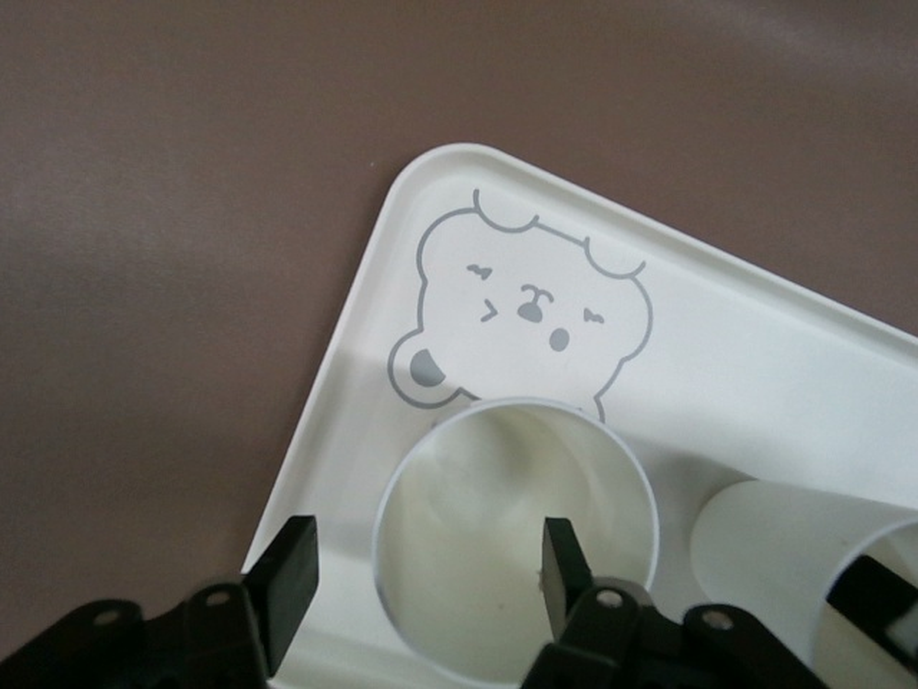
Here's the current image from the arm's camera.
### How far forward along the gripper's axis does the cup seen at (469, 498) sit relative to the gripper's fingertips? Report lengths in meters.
0.058

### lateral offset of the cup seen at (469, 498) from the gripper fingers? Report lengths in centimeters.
1.3 to the right

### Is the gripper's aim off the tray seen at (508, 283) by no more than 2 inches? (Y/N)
N.

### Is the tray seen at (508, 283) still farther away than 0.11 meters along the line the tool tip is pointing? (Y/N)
N.

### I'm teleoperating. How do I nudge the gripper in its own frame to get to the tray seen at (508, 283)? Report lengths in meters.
0.028 to the right, 0.084 up, 0.070 forward

